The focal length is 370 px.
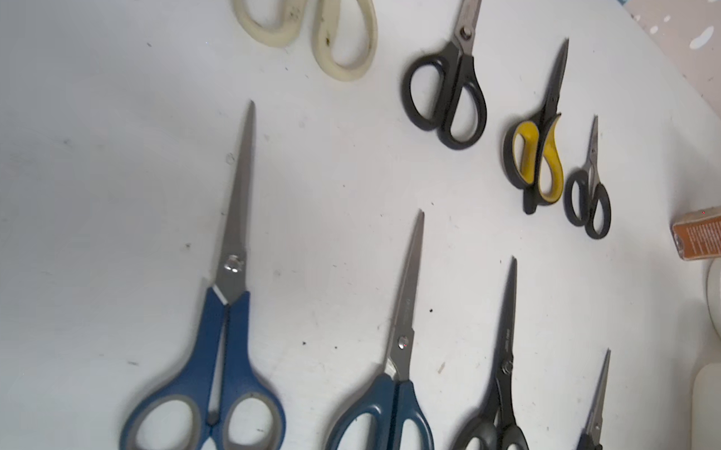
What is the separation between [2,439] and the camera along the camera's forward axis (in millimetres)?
153

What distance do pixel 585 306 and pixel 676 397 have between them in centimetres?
15.7

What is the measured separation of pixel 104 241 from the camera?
0.590 feet

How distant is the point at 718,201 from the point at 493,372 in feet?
1.42

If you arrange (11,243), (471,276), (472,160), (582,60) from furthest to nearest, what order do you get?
(582,60) > (472,160) > (471,276) > (11,243)

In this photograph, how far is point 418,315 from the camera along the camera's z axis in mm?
233

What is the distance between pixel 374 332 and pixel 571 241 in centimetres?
19.9

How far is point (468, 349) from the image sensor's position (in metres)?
0.24

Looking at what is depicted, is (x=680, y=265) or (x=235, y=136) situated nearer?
(x=235, y=136)

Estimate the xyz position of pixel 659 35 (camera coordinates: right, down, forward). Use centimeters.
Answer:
(38.9, -23.1, 46.3)

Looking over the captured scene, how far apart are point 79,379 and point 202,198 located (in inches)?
3.47

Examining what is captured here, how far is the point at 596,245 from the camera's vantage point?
31.7 centimetres

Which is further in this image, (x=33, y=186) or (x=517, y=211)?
(x=517, y=211)

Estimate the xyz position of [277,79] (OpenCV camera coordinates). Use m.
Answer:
(-0.046, -0.076, 0.228)

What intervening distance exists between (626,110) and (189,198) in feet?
1.38

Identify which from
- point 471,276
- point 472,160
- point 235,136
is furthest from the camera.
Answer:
point 472,160

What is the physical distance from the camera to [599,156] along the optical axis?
0.34 meters

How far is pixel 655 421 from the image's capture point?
0.31 m

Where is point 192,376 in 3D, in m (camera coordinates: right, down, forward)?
(-0.075, 0.065, 0.174)

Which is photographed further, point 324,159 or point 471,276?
point 471,276

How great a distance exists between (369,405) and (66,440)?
130mm

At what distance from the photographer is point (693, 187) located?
41.4cm

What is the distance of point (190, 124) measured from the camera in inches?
8.04
